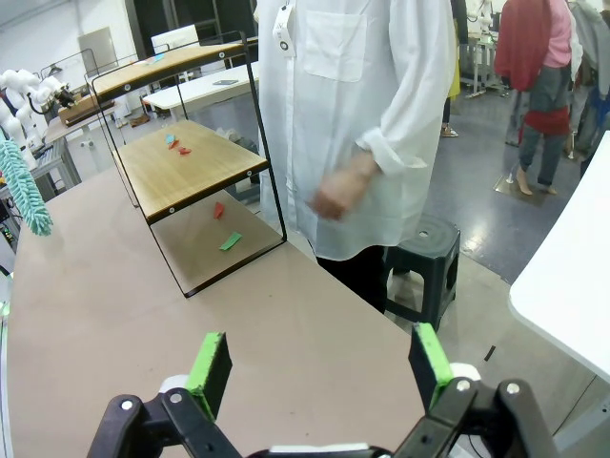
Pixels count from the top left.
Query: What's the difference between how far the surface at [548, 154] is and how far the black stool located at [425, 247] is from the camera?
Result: 701 millimetres
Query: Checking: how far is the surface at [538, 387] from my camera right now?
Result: 1018 millimetres
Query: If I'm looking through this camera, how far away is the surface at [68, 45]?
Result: 3835 millimetres
